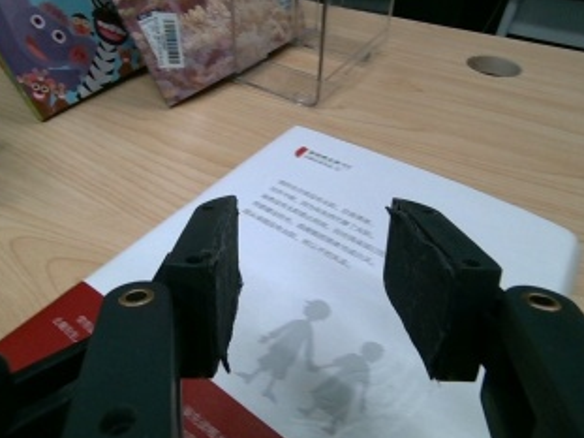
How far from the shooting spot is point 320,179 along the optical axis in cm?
19.6

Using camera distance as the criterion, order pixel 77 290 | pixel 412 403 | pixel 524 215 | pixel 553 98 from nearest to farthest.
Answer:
pixel 412 403
pixel 77 290
pixel 524 215
pixel 553 98

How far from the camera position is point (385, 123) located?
0.311 m

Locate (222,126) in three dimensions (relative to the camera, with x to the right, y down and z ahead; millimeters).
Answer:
(-52, -68, 301)

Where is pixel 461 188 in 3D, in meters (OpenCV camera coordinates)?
(0.079, -0.014, 0.193)

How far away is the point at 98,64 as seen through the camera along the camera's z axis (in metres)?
0.323

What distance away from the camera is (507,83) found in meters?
0.367

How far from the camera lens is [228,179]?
0.195 meters

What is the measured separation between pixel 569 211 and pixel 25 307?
0.298 metres

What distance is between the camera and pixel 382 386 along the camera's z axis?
0.124 m

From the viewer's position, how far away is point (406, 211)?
0.097 metres

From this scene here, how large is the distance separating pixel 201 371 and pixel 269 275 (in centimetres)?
7.4

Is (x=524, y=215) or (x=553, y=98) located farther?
(x=553, y=98)

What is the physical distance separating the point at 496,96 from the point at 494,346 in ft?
1.084

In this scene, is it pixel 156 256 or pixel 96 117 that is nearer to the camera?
pixel 156 256

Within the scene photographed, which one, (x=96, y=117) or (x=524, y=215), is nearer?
(x=524, y=215)

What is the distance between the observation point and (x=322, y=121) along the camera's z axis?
0.310 metres

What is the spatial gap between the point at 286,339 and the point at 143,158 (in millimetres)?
185

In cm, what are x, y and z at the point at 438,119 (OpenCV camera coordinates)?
(11.2, -7.7, 31.6)

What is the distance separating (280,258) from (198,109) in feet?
0.658

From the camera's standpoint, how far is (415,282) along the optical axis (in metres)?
0.088

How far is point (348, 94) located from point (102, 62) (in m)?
0.203

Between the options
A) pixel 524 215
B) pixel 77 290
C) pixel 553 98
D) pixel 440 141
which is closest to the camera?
pixel 77 290
